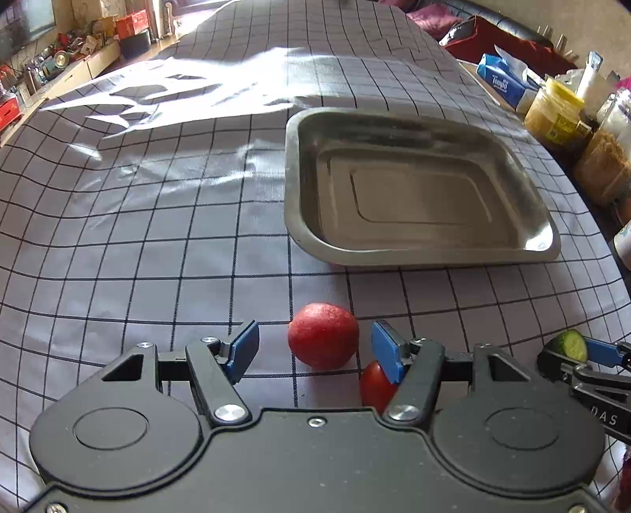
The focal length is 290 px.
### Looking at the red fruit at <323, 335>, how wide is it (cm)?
I'd estimate 3.8 cm.

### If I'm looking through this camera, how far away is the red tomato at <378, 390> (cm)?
It's 14.4 cm away.

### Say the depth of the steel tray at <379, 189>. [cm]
Around 25.6 cm.

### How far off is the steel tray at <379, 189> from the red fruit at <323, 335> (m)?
About 0.156 m.

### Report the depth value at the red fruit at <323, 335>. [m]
0.150 m from the camera.

